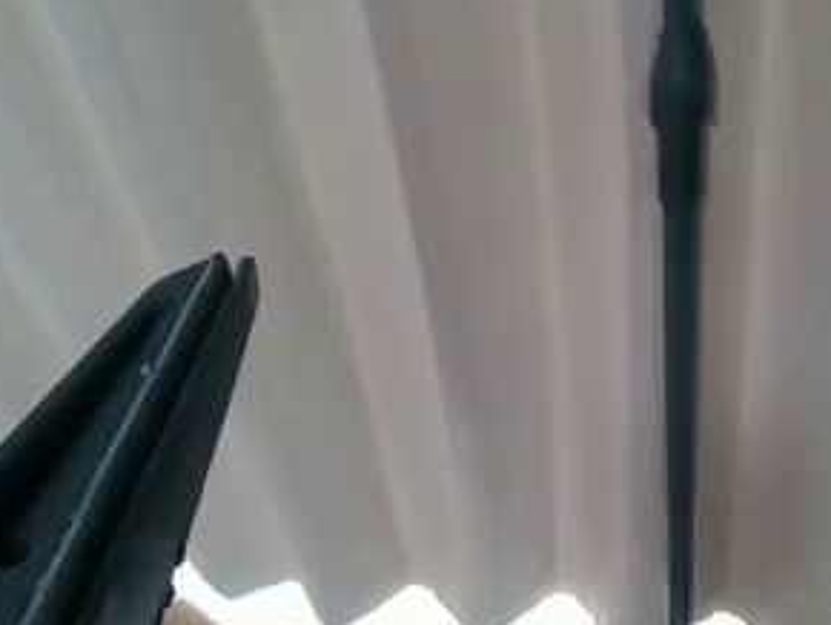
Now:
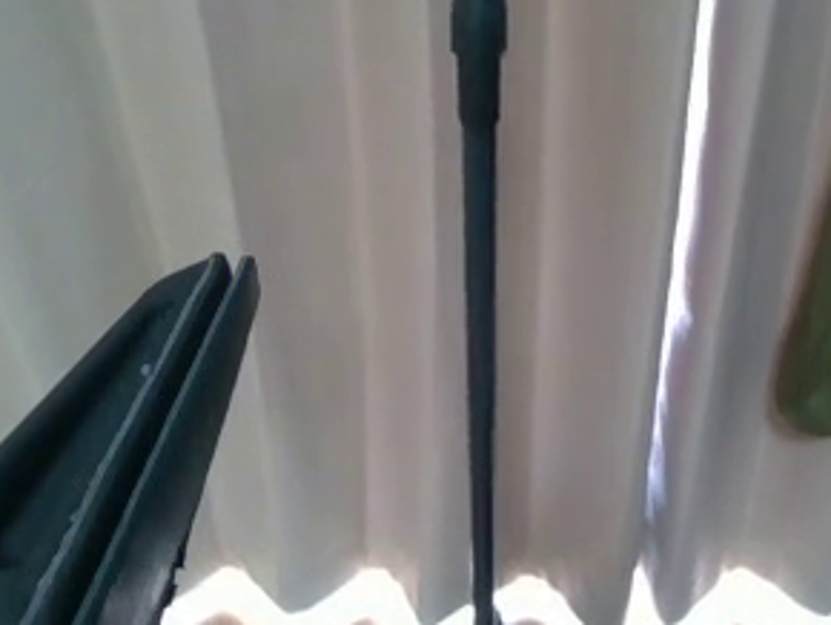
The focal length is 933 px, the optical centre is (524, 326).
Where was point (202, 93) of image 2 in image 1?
[380, 139]
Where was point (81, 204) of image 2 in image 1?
[267, 246]
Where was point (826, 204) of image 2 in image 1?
out of view
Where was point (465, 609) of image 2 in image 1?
out of view
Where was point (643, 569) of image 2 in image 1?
out of view
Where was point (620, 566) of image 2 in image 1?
out of view
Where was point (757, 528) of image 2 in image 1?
out of view
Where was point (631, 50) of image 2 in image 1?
out of view
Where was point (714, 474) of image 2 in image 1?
out of view
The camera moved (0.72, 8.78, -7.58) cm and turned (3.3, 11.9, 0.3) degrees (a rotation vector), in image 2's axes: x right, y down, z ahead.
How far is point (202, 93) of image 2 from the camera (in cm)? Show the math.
Same point in image 1: (380, 139)
Lens distortion: small
Corrected for the turn = (380, 139) rotated by (-3.3, -11.9, -0.3) degrees = (174, 187)
Shift in y = 187 - 93 = 94 px
Pixels from centre = 187 - 326 = -139 px
Depth = (focal length × move down - pixels from centre × move ahead) / shift = (933 × 8.78 - (-139) × (-7.58)) / 94 = (8191.74 - 1053.62) / 94 = 7138.12 / 94 = 75.9 cm
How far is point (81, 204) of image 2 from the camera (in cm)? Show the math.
Same point in image 1: (267, 246)
Lens distortion: small
Corrected for the turn = (267, 246) rotated by (-3.3, -11.9, -0.3) degrees = (43, 298)
Shift in y = 298 - 204 = 94 px
Pixels from centre = 298 - 326 = -28 px
Depth = (focal length × move down - pixels from centre × move ahead) / shift = (933 × 8.78 - (-28) × (-7.58)) / 94 = (8191.74 - 212.24) / 94 = 7979.5 / 94 = 84.9 cm
